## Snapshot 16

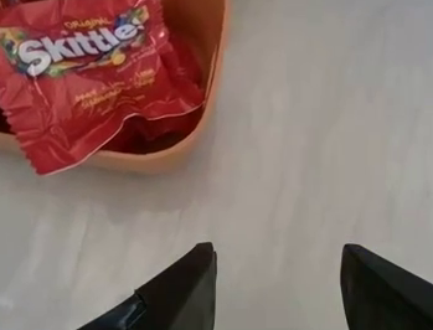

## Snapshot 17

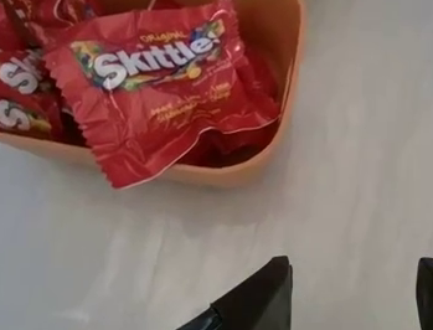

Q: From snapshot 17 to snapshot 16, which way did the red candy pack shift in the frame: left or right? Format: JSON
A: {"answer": "left"}
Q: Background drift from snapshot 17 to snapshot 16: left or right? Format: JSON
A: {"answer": "left"}
